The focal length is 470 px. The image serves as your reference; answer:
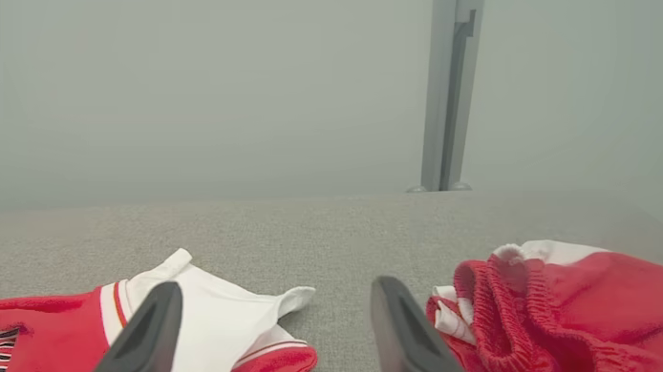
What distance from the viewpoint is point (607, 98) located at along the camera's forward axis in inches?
30.67

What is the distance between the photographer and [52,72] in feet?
2.414

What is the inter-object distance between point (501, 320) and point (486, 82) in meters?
0.573

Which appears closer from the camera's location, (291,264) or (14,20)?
(291,264)

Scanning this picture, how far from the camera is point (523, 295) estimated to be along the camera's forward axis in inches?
10.15

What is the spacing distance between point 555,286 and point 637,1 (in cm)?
62.0

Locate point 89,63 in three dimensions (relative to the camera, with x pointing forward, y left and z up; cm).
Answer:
(73.3, 38.1, 19.4)

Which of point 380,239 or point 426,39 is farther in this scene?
point 426,39

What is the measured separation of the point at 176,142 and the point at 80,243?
0.402 meters

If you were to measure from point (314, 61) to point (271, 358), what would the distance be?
1.891 feet

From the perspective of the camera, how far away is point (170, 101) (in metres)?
0.762

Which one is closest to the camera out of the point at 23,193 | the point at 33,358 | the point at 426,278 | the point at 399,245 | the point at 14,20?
the point at 33,358

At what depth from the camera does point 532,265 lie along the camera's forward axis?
25.9 centimetres

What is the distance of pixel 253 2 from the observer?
2.324 feet

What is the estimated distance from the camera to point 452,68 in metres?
0.755

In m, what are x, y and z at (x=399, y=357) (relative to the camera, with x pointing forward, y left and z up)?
(0.083, -0.012, -0.031)

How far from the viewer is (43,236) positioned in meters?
0.424

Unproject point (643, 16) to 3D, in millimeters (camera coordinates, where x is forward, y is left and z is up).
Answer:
(731, -425, 229)

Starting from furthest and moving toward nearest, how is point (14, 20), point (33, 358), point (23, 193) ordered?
1. point (23, 193)
2. point (14, 20)
3. point (33, 358)

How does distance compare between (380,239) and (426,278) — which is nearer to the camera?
(426,278)

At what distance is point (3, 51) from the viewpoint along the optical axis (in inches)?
28.35

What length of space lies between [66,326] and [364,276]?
0.669 feet

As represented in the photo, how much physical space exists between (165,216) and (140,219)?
2.5 cm
